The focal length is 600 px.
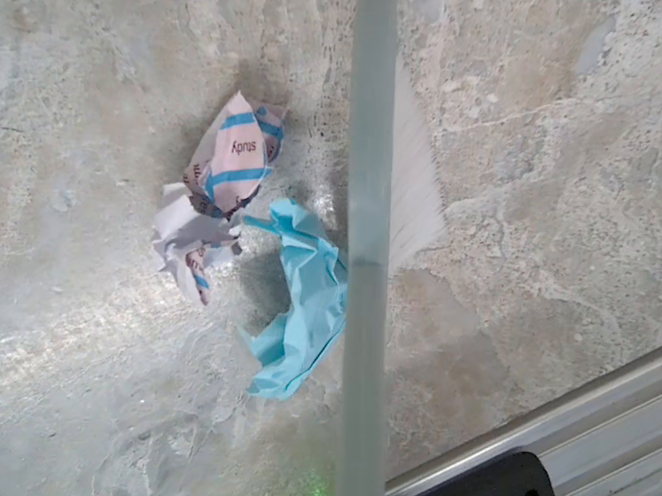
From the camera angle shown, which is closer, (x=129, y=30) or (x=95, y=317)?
(x=129, y=30)

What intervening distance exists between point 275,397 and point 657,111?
6.71 inches

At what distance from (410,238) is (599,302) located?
88 mm

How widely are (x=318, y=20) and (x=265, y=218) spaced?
62 mm

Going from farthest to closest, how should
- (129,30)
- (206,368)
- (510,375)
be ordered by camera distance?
(510,375), (206,368), (129,30)

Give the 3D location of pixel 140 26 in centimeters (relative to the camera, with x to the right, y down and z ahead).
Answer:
(-5.5, -6.0, 17.1)

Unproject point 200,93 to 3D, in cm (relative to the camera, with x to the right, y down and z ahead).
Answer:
(-4.0, -4.4, 18.2)

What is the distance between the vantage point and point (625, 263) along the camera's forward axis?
234mm

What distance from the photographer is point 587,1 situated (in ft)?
0.62

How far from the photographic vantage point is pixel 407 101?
0.632 ft

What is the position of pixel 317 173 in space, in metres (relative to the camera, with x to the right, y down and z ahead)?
(-0.004, -0.023, 0.198)

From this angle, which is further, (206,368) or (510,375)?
(510,375)

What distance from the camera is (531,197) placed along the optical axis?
8.48 inches

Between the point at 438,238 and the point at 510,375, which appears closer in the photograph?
the point at 438,238

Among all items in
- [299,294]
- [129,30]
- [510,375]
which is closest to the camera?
[129,30]

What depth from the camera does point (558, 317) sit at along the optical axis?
239mm

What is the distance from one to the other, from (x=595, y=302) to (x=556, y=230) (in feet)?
0.12

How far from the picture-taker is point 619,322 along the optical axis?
0.24 m

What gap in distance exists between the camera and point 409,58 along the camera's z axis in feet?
0.62

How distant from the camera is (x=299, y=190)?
0.20 metres

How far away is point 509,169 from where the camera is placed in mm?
209

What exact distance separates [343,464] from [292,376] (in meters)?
0.13
